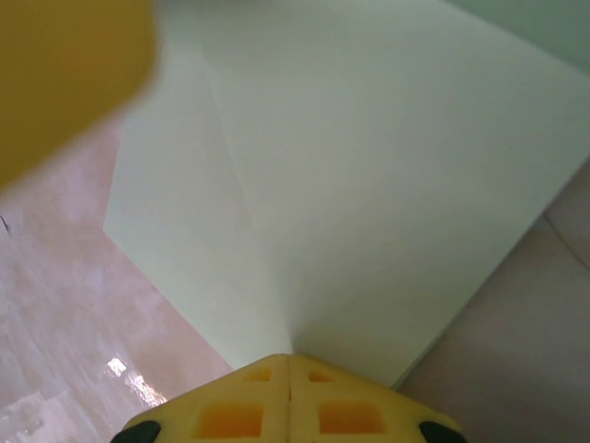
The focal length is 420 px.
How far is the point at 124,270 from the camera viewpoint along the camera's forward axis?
0.13 metres

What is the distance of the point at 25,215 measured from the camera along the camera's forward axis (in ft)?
0.54

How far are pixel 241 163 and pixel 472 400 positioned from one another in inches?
2.57

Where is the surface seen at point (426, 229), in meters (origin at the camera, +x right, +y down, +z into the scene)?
(0.023, 0.001, 0.072)

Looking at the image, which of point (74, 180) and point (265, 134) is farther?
point (74, 180)

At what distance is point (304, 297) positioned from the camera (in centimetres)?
9.0

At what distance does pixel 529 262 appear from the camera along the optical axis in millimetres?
62

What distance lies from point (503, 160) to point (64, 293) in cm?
15.8

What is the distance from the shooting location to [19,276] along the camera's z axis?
0.596 ft

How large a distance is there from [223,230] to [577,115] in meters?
0.07

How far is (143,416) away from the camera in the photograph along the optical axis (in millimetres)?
66

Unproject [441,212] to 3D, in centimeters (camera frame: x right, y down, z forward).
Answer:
(2.5, -0.2, 7.0)

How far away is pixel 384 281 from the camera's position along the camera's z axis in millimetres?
79

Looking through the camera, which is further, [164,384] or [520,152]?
[164,384]

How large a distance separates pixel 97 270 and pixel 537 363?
130 mm

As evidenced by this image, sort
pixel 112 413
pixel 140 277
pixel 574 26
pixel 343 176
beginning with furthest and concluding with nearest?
pixel 112 413
pixel 140 277
pixel 343 176
pixel 574 26

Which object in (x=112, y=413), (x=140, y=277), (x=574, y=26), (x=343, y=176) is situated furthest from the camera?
(x=112, y=413)

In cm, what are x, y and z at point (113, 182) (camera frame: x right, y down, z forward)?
(-5.5, -1.2, 12.3)

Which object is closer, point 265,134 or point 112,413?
point 265,134

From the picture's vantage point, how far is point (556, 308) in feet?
0.20

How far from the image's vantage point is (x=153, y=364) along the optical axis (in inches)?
5.11

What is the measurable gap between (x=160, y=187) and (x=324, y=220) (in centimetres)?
5.1
